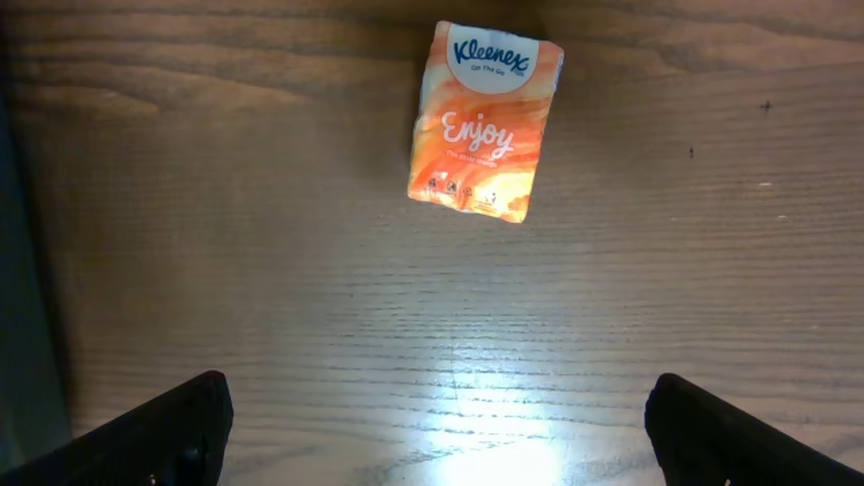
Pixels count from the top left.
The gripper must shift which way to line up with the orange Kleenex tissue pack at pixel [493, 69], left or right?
Relative to the gripper, the orange Kleenex tissue pack at pixel [493, 69] is on the right.
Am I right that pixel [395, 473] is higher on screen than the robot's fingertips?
No.
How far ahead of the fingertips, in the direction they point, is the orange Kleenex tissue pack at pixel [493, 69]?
In the gripper's forward direction, the gap from the tips to the orange Kleenex tissue pack at pixel [493, 69] measures 4.5 inches.
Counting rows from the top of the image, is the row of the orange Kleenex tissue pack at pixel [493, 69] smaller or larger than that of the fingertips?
The row number is smaller for the orange Kleenex tissue pack at pixel [493, 69].
